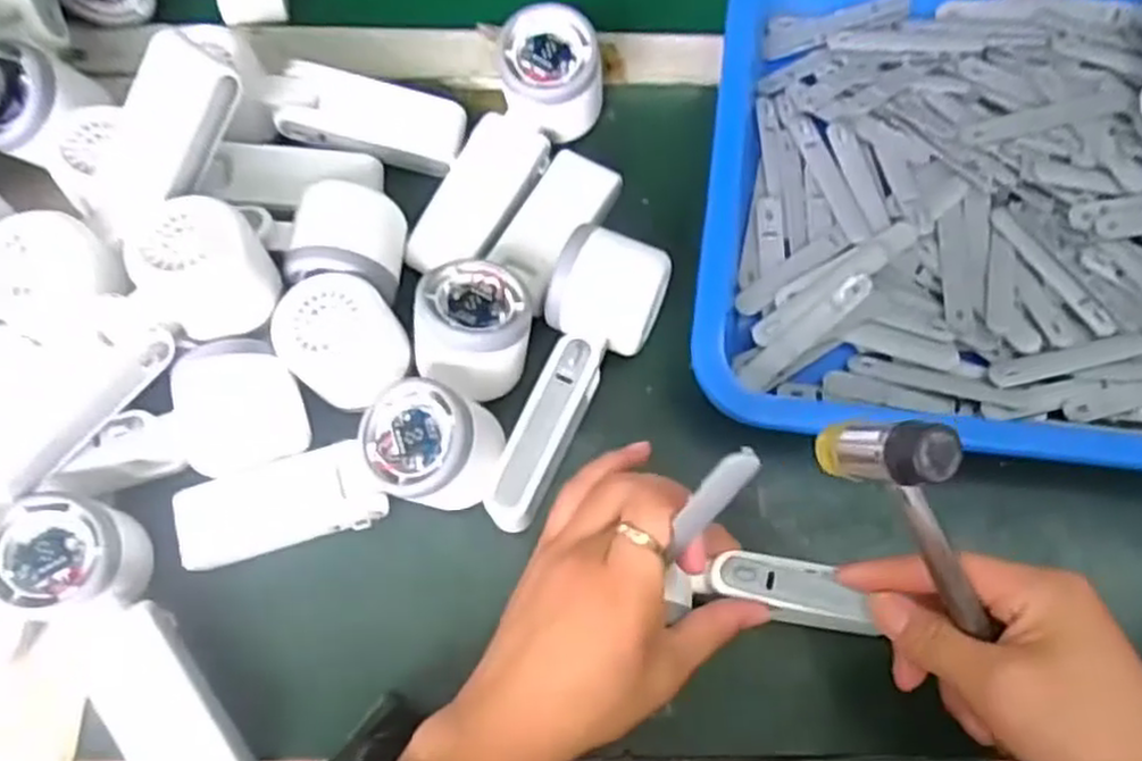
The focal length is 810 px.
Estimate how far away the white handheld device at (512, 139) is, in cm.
47.4
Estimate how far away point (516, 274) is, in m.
0.416
